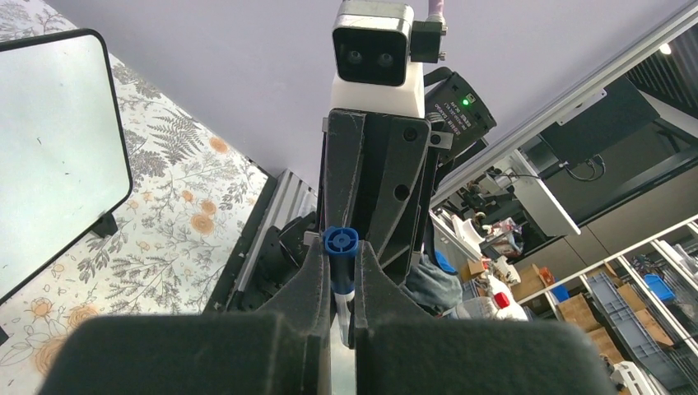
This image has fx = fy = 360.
1. Estimate the distance from the camera to the surface at column 677, row 281.
3164 millimeters
2. Camera distance of the surface at column 418, row 90?
211 millimeters
3. Who is nearer to the camera, the surface at column 570, row 36 or the surface at column 621, row 154?
the surface at column 570, row 36
4. I'm checking: the surface at column 219, row 94 further than 2000 millimeters from the camera? Write 1 for yes and 0 for no.
0
5. Tell me the distance from the viewpoint to the surface at column 532, row 302.
3812 millimeters
6. How far from the camera would you say the surface at column 412, row 347 is?
33 millimeters
7. Roughly how far is the surface at column 412, row 347 from the surface at column 677, row 281 in the actual scene?
4353 millimeters
